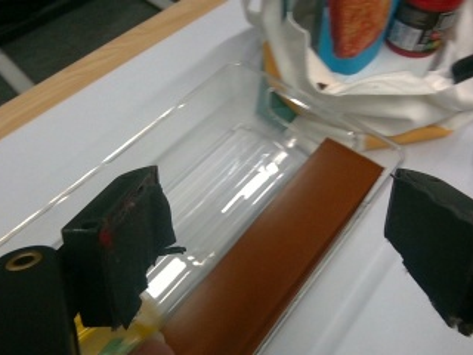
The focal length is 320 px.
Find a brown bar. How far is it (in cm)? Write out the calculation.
Position in the image: (222, 321)
Edge pixels: (245, 231), (303, 281)
Size in pixels = √((303 - 245)² + (281 - 231)²) = 77 px
Real size ≈ 4.6 cm
Depth = focal length × real size / size in pixels = 320 × 4.6 / 77 = 19.1 cm
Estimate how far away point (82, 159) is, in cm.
32.0
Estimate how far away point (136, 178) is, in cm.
8.9
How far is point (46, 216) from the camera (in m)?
0.29
